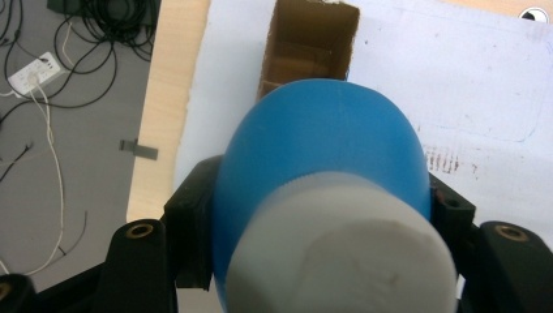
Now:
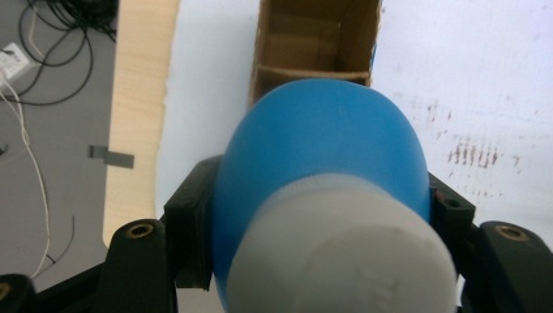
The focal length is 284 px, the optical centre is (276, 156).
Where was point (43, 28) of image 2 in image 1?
[76, 40]
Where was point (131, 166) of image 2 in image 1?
[155, 158]
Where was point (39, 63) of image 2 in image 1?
[69, 70]
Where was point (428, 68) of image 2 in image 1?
[402, 89]
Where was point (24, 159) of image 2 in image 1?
[46, 156]
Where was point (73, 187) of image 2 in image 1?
[89, 184]
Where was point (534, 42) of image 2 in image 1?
[486, 73]
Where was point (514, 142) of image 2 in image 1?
[472, 153]
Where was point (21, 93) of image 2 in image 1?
[50, 96]
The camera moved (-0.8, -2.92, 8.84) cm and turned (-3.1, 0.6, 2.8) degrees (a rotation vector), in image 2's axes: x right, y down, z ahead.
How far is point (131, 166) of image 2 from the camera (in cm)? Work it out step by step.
Match in image 1: (155, 158)
Lens distortion: small
Without the rotation = (155, 158) rotated by (3.1, -0.6, -2.8) degrees = (151, 149)
Disparity in x = 151 - 131 = 20 px
Pixels from centre = 151 - 276 = -125 px
Depth = (focal length · move right - pixels from centre · move ahead) / disparity = (284 · (-0.8) - (-125) · 8.84) / 20 = (-227.2 - (-1105)) / 20 = 877.8 / 20 = 43.9 cm
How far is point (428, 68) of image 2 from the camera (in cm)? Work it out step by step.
Match in image 1: (402, 89)
Lens distortion: small
Without the rotation = (402, 89) rotated by (3.1, -0.6, -2.8) degrees = (396, 67)
Disparity in x = 396 - 428 = -32 px
Pixels from centre = 396 - 276 = 120 px
Depth = (focal length · move right - pixels from centre · move ahead) / disparity = (284 · (-0.8) - 120 · 8.84) / (-32) = (-227.2 - 1060.8) / (-32) = -1288 / (-32) = 40.2 cm
